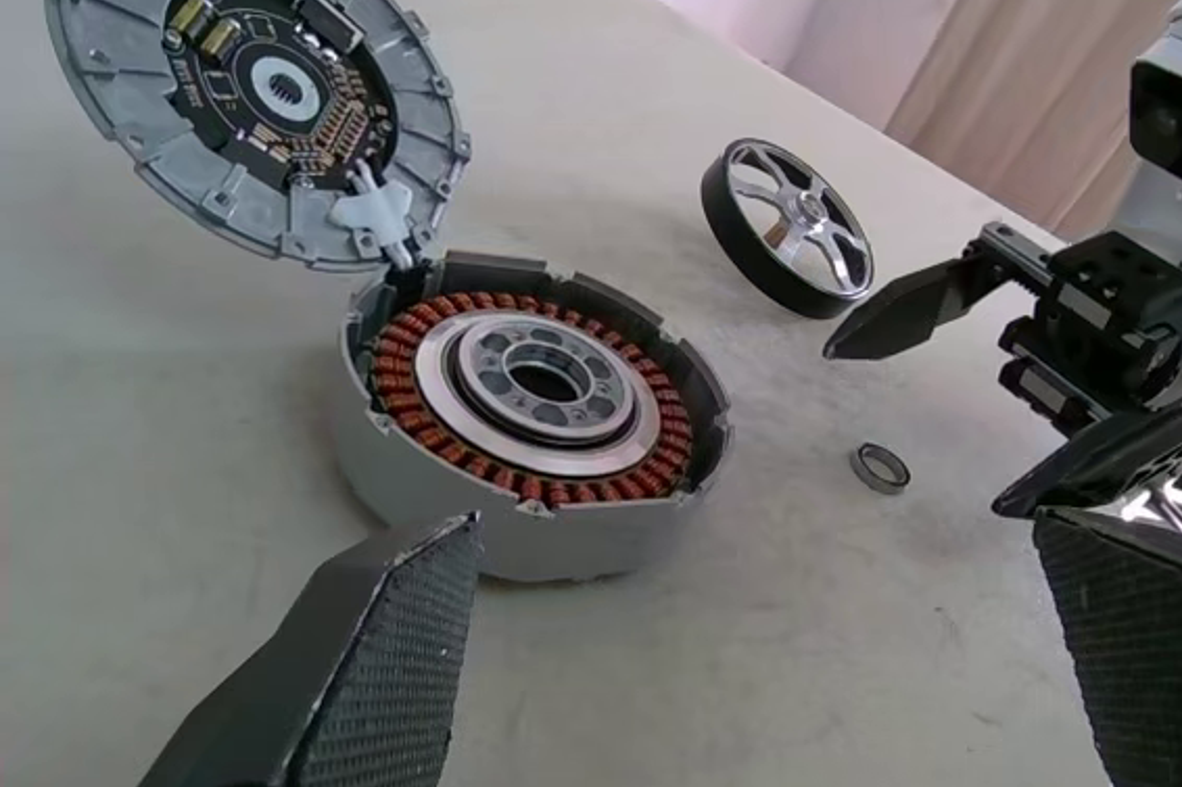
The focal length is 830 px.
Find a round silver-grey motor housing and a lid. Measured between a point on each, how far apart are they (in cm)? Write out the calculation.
Round silver-grey motor housing: at (470, 362), depth ≈ 18.8 cm
Lid: at (276, 97), depth ≈ 16.5 cm
Offset across the image ≈ 6.1 cm
Depth offset = 18.8 − 16.5 = 2.3 cm
Total distance = √(offset across the image² + depth offset²) = √(6.1² + 2.3²) = 6.5 cm
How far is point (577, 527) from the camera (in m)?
0.17
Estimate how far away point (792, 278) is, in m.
0.33
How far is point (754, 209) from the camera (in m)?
0.36
